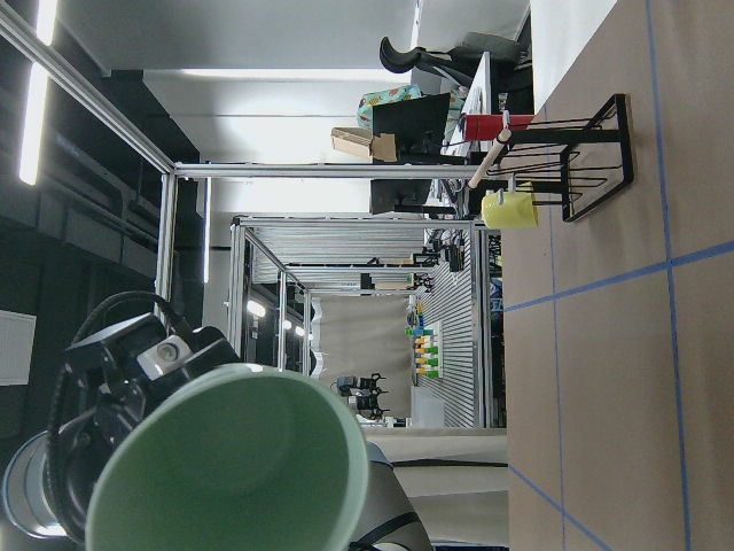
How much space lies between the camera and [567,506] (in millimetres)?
967

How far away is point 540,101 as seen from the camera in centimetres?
144.3

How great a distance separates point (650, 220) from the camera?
2.224 feet

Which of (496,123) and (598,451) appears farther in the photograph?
(496,123)

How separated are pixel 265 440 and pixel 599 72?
82.5 cm

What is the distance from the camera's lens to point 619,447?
76.2 cm

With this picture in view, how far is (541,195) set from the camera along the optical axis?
111.0 centimetres

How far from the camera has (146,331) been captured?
0.799 ft

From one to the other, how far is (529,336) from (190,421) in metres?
1.080

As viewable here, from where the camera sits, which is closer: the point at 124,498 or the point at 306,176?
the point at 124,498

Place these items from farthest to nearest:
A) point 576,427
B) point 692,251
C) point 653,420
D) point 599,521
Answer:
point 576,427
point 599,521
point 653,420
point 692,251

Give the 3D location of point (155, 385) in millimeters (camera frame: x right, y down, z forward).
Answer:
(-89, 47, 222)

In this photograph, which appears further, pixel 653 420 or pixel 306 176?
pixel 306 176

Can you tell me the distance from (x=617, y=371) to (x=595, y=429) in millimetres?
133

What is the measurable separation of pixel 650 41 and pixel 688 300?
0.336m

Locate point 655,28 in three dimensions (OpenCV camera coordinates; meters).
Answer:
(0.362, -0.308, 0.662)

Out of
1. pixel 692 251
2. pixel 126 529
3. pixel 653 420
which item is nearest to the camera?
pixel 126 529

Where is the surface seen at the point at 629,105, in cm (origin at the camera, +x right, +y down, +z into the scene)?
(36.3, -23.4, 73.3)

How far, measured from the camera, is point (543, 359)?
3.634 feet

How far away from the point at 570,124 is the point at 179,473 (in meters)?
0.931

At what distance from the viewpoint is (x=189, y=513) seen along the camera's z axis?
20.8 centimetres

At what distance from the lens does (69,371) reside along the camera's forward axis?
0.268 metres

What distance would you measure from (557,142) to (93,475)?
0.681 meters
